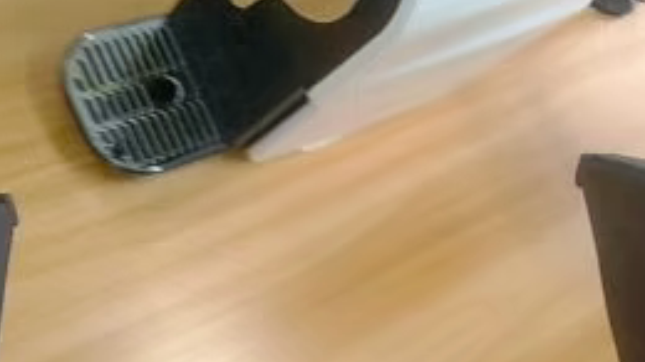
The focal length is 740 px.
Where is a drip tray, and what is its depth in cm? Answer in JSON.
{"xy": [145, 117], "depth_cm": 40.1}
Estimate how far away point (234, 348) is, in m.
0.426
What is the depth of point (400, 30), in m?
0.296
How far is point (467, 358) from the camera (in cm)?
51.1
